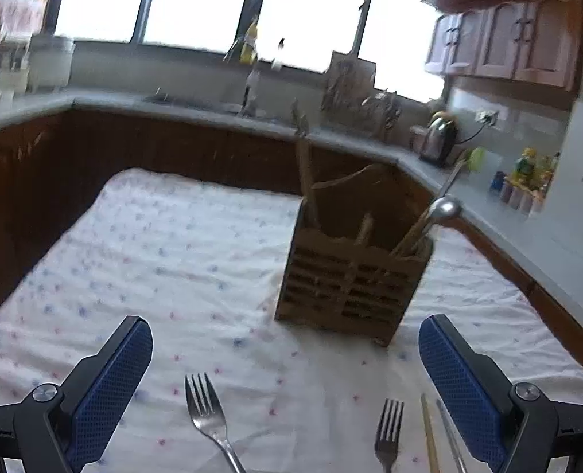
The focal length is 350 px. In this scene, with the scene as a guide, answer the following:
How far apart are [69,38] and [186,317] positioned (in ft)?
5.700

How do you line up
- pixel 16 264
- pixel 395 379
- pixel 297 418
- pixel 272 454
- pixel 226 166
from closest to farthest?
1. pixel 272 454
2. pixel 297 418
3. pixel 395 379
4. pixel 16 264
5. pixel 226 166

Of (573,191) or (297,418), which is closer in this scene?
(297,418)

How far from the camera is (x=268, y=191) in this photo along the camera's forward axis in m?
1.459

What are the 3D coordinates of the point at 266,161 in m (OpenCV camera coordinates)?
(-0.101, -0.301, 1.404)

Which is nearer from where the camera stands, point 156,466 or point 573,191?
point 156,466

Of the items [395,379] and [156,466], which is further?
[395,379]

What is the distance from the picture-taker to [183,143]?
1337 millimetres

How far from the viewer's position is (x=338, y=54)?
160.7 cm

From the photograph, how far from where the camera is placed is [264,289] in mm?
441

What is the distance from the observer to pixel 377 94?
1.684 meters

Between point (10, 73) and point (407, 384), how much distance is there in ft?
5.410

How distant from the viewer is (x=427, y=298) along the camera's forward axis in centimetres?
51.2

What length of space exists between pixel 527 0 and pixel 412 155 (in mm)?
932

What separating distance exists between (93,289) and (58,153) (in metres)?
1.195

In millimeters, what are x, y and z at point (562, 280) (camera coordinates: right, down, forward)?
(567, 99, 575)

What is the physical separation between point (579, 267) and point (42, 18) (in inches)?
111.18

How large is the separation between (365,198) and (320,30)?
184.5 cm

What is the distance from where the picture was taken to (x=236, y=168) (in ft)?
4.606

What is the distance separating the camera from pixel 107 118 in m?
1.250

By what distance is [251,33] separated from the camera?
5.380 feet

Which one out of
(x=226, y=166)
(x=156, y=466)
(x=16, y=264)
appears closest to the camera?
(x=156, y=466)

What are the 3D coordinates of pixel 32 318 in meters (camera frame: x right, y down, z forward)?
(-0.262, 0.087, 0.281)
